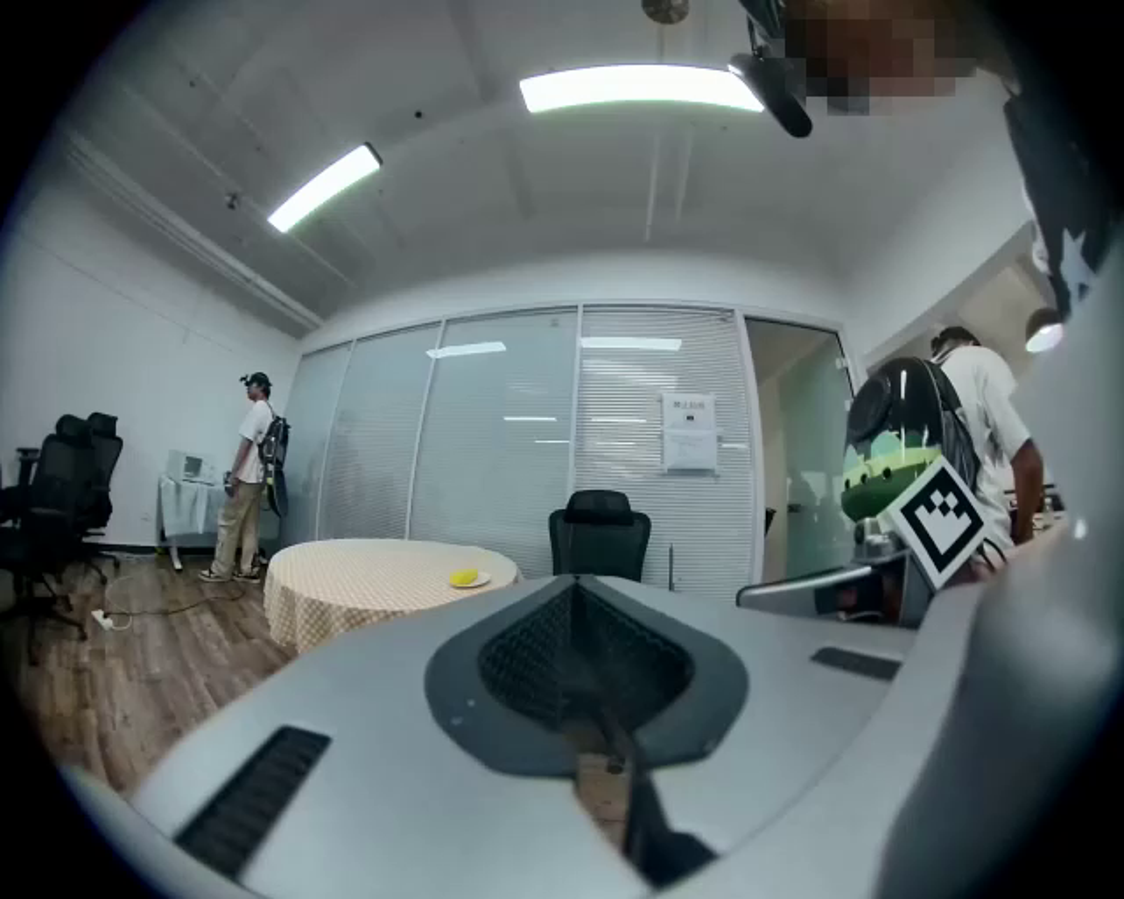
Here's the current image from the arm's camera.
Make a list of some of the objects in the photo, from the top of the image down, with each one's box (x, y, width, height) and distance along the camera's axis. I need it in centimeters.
white paper sign: [662, 392, 56, 80], 146.7 cm
black office chair: [550, 490, 102, 91], 128.8 cm

